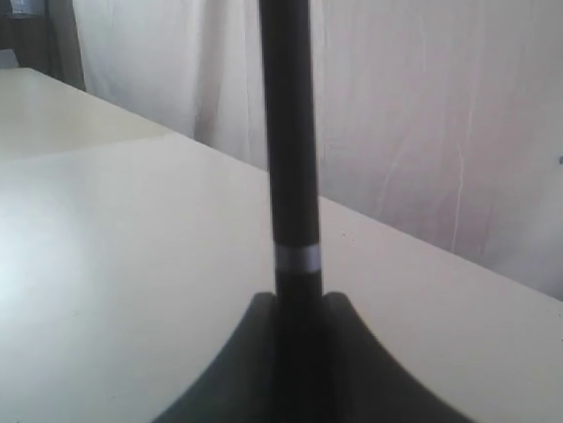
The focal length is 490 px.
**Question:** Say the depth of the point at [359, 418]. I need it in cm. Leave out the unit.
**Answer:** 6.9

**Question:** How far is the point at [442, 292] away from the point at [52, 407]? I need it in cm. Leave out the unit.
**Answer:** 44.2

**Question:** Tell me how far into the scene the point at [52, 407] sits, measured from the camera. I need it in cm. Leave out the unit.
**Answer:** 44.7

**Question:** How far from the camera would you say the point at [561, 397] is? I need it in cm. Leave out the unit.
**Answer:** 45.2

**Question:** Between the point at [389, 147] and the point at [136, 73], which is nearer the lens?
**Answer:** point at [389, 147]

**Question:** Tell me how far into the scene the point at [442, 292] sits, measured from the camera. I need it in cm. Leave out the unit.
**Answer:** 61.2

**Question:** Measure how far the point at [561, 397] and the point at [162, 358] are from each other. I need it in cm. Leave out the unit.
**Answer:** 38.0

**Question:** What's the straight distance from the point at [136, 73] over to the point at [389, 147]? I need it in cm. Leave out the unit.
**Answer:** 115.0

